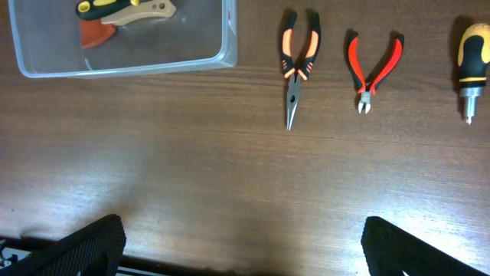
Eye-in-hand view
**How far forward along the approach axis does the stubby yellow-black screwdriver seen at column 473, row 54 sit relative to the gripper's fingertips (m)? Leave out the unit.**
0.243

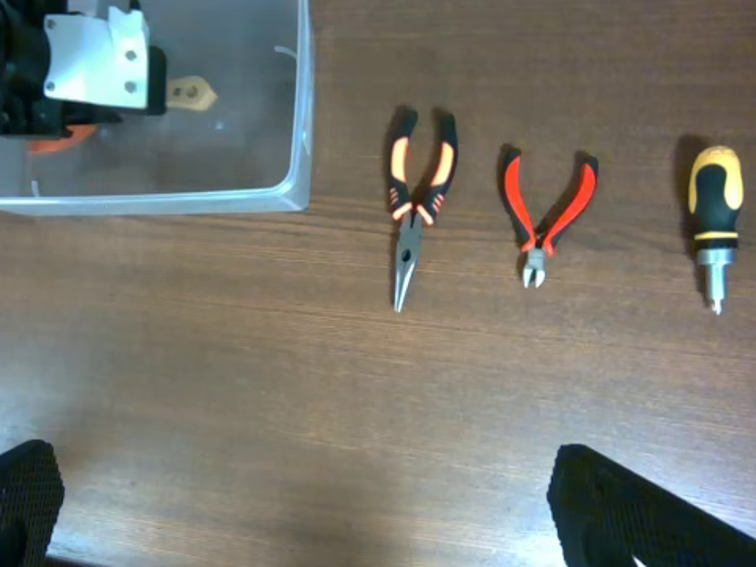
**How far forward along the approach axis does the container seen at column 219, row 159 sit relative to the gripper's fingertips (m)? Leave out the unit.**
0.403

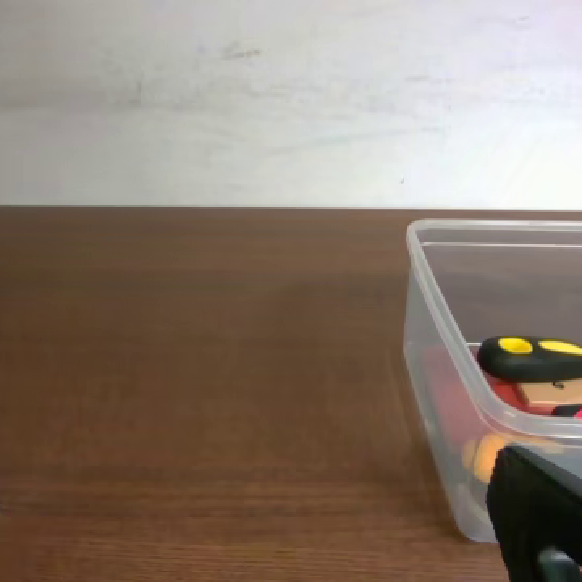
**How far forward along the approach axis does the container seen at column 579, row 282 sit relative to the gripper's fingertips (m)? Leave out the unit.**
0.275

